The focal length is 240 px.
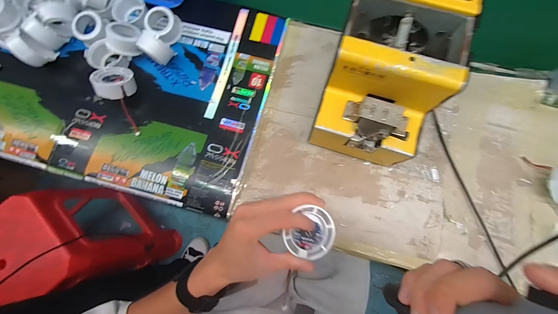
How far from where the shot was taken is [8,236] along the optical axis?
599mm

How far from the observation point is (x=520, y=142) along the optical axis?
354 millimetres

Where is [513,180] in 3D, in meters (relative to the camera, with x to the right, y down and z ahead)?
(0.342, 0.034, 0.344)

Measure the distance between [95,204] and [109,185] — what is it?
0.858 metres

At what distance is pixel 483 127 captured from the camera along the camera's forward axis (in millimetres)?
364

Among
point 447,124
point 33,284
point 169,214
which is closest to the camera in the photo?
point 447,124

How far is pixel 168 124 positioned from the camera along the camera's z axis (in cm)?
37.3

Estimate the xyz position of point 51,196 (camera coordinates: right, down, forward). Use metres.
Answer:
(-0.639, 0.111, 0.662)

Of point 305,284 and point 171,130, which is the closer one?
point 171,130

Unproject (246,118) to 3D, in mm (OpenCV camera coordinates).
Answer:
(-52, -62, 376)

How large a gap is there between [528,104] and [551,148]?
0.239ft

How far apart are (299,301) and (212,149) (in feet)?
0.969

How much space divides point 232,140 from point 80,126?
0.239 metres

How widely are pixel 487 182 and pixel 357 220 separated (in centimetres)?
20.1

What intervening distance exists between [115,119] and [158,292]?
0.266 metres

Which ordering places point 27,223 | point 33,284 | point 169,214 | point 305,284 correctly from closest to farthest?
point 305,284 → point 33,284 → point 27,223 → point 169,214

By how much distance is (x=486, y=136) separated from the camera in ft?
1.183

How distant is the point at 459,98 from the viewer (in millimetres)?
376

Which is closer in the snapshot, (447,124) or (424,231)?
(424,231)

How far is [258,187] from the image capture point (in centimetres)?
34.9

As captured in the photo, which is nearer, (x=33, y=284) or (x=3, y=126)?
(x=3, y=126)

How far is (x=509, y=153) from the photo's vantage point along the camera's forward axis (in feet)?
1.160

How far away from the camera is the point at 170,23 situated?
0.376 m
